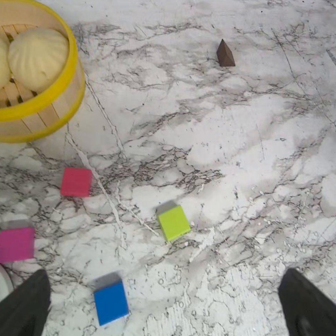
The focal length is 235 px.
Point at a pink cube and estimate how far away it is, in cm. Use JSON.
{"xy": [75, 182], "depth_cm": 27.5}
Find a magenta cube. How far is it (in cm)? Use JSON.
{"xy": [16, 244], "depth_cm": 24.5}
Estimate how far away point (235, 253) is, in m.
0.285
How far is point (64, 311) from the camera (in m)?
0.243
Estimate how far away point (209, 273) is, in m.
0.273
